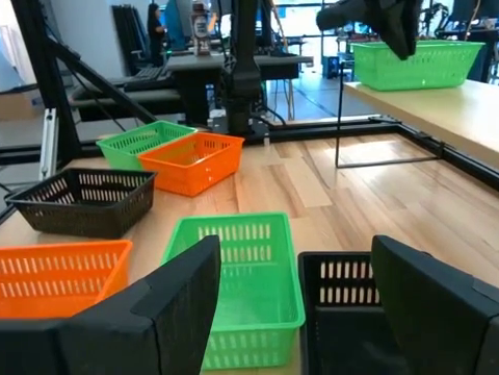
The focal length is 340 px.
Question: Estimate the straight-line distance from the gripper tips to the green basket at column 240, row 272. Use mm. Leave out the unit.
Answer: 256

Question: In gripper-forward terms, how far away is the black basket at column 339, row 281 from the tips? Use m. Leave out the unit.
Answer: 0.150

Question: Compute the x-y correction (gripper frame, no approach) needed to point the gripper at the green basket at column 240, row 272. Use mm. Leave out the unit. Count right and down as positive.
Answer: [-41, 150]

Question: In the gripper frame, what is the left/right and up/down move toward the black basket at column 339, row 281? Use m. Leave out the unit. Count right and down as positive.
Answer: [0.050, 0.123]

